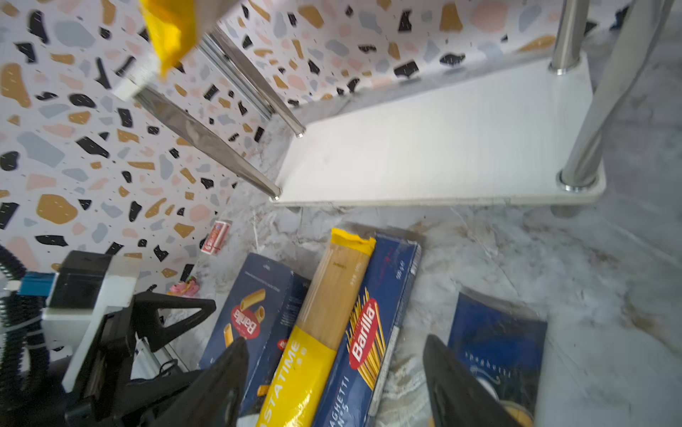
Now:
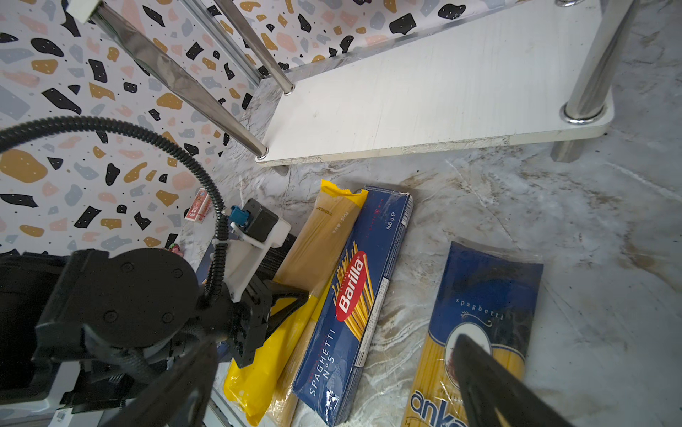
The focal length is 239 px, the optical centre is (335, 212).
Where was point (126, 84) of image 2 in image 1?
[149, 128]
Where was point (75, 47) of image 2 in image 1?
[106, 99]
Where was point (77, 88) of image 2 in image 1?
[106, 134]
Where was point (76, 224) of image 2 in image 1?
hidden
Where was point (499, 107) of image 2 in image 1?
[499, 168]
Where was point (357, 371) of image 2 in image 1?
[370, 420]
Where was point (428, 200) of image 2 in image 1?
[435, 247]
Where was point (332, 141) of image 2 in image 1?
[343, 188]
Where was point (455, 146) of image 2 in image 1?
[460, 202]
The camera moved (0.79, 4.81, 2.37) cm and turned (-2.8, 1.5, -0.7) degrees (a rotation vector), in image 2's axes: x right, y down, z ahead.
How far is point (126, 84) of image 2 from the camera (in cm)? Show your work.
Match in image 1: (149, 128)
Lens distortion: small, but non-square pixels can throw off triangulation
Depth by eye ≈ 59.4 cm
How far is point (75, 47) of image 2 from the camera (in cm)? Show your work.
Match in image 1: (106, 99)
Lens distortion: small, but non-square pixels can throw off triangulation
Depth by eye ≈ 52.4 cm
